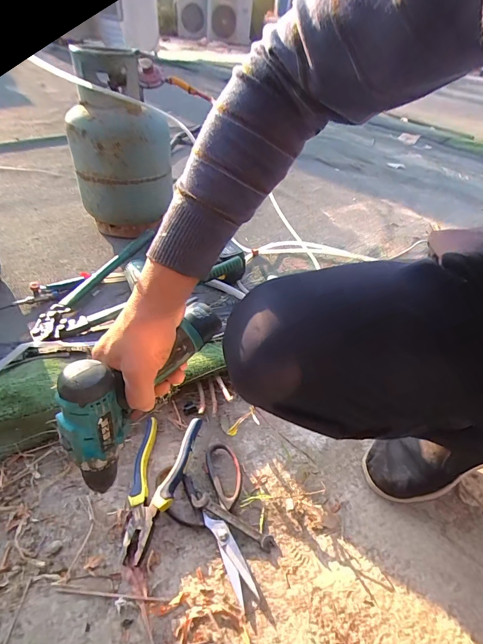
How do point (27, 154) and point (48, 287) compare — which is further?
point (27, 154)

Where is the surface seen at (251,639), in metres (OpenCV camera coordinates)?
(0.011, 0.344, 0.382)

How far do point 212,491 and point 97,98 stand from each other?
817 millimetres

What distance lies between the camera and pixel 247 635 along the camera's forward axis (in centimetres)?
38.4

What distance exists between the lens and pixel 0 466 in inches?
19.27

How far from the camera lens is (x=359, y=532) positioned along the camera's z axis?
0.475 m

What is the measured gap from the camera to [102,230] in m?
1.007

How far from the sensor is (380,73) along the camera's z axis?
233mm

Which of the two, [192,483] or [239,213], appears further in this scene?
[192,483]

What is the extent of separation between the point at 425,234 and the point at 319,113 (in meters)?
1.074

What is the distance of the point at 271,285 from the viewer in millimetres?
315

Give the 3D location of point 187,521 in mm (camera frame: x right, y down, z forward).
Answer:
(-70, 259, 457)

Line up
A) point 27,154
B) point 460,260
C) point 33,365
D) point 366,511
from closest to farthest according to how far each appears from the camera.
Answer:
1. point 460,260
2. point 366,511
3. point 33,365
4. point 27,154

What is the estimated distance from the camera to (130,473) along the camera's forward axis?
0.504m

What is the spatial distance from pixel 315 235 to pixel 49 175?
1.018m

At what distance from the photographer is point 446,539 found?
1.573 ft

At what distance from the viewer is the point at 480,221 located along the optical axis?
141.8 cm

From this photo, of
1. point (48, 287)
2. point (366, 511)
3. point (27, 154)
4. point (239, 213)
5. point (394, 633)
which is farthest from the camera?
point (27, 154)

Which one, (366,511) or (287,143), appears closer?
(287,143)

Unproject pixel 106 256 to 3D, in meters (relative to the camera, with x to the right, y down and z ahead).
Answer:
(-0.354, -0.173, 0.922)

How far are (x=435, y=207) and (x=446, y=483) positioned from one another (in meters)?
1.289

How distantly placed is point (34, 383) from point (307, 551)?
44.5 cm

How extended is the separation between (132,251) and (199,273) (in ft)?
1.929
